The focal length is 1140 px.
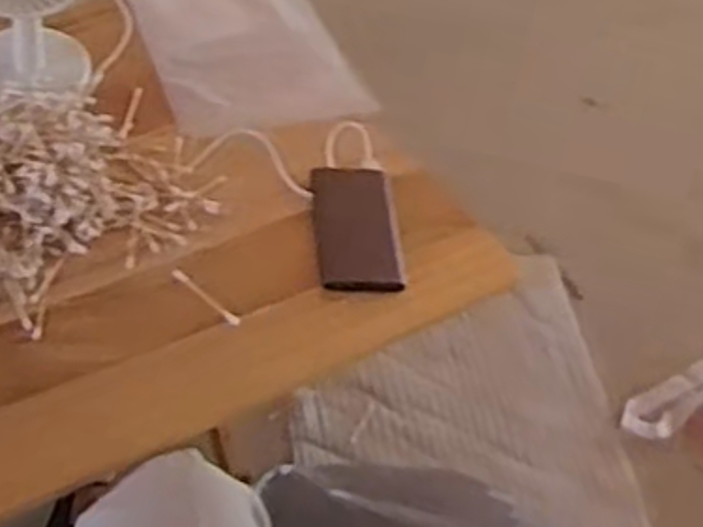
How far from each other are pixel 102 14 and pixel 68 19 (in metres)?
0.036

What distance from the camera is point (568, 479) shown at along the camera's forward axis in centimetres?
149.4

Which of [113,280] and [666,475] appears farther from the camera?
[666,475]

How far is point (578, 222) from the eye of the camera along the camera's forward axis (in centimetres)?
181.2

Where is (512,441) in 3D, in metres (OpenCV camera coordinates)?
(0.207, 0.231, 1.526)

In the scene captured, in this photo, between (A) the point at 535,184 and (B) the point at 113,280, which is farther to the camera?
(A) the point at 535,184

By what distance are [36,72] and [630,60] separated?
1.311 m

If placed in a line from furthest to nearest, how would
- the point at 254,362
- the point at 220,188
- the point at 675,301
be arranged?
1. the point at 675,301
2. the point at 220,188
3. the point at 254,362

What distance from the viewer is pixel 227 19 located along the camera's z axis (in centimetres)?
118.7

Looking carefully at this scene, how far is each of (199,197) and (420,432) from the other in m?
0.615

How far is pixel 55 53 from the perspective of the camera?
1072 mm

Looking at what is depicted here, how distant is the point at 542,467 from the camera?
150.2 cm

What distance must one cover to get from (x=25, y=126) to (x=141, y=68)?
175 mm

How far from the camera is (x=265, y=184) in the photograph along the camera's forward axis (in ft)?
3.374

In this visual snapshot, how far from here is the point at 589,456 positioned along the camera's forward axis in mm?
1532

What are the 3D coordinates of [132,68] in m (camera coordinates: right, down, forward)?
(-0.212, -0.189, 1.085)

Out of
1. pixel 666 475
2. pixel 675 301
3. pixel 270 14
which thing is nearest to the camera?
pixel 270 14

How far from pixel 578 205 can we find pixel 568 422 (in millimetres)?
408

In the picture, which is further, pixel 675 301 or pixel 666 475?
pixel 675 301

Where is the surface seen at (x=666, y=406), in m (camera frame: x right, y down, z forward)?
(0.420, 0.191, 1.597)

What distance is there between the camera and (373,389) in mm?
1538

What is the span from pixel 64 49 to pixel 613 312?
942 mm

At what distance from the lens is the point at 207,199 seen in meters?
1.010
